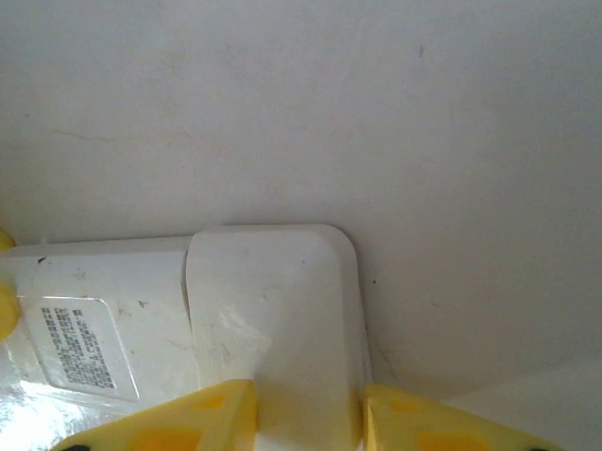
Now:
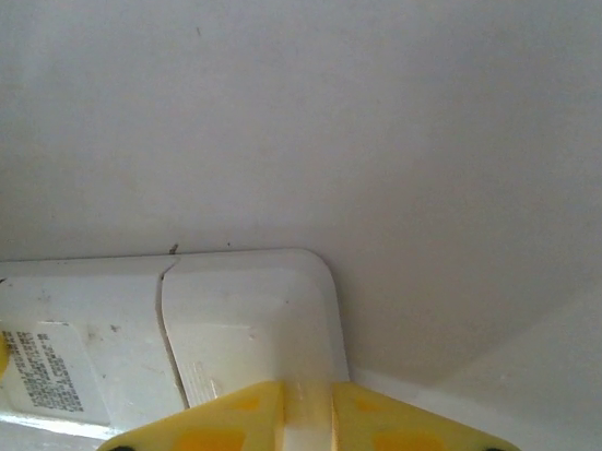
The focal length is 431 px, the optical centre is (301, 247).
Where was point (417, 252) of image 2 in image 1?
[593, 351]
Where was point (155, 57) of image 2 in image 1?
[342, 54]
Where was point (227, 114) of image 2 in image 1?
[411, 139]
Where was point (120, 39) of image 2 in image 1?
[305, 23]
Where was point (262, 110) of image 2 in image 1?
[457, 147]
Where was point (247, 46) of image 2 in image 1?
[464, 70]
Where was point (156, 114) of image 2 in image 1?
[321, 116]
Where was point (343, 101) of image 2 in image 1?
[567, 164]
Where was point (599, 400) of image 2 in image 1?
out of view
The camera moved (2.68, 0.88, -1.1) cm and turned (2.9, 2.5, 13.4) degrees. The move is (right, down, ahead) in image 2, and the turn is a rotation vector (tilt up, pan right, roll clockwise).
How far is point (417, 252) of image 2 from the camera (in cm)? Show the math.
Match in image 1: (593, 351)
Lens distortion: small
Corrected for the turn = (593, 351) rotated by (-2.9, -2.5, -13.4) degrees = (587, 303)
Shift in x = 587 - 417 = 170 px
Pixels from centre = 587 - 301 = 286 px
Depth = (focal length · move right - pixels from centre · move ahead) / shift = (431 · 2.68 - 286 · (-1.1)) / 170 = (1155.08 - (-314.6)) / 170 = 1469.68 / 170 = 8.6 cm
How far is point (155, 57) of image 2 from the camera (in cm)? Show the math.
Match in image 1: (342, 54)
Lens distortion: small
Corrected for the turn = (342, 54) rotated by (-2.9, -2.5, -13.4) degrees = (280, 78)
Shift in x = 280 - 155 = 125 px
Pixels from centre = 280 - 301 = -21 px
Depth = (focal length · move right - pixels from centre · move ahead) / shift = (431 · 2.68 - (-21) · (-1.1)) / 125 = (1155.08 - 23.1) / 125 = 1131.98 / 125 = 9.1 cm
